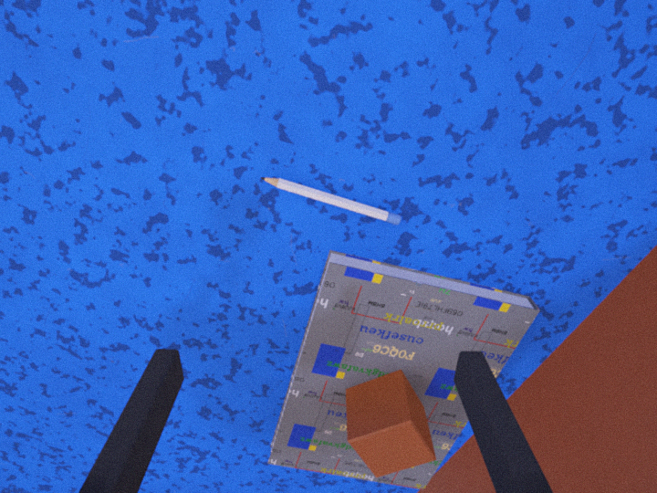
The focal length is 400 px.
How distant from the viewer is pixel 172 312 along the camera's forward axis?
0.340 metres

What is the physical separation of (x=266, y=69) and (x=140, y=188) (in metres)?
0.124

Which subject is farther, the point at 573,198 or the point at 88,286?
the point at 88,286

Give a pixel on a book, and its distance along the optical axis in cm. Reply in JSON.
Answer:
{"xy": [382, 340], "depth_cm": 32.8}

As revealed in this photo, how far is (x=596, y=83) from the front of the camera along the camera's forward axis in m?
0.250

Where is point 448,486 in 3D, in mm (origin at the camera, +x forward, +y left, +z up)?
(1534, -456, -911)

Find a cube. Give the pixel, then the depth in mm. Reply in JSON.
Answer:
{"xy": [388, 424], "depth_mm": 304}

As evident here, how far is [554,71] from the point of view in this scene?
0.810 feet

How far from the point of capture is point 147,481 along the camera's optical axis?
18.04 inches

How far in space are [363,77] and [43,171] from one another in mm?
229

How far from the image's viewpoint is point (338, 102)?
0.844 ft

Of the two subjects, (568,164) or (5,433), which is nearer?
(568,164)

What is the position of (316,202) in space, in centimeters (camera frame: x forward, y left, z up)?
(29.0, 0.9, 3.2)

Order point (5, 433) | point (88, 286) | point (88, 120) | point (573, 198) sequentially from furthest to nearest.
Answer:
point (5, 433) > point (88, 286) > point (573, 198) > point (88, 120)

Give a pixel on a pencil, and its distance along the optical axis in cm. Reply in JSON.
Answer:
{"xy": [334, 200], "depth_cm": 28.2}

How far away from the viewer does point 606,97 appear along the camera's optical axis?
25.4cm

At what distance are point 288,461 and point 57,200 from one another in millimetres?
316

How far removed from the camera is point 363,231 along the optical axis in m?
0.301

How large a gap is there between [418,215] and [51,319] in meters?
0.319

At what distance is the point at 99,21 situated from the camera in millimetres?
237
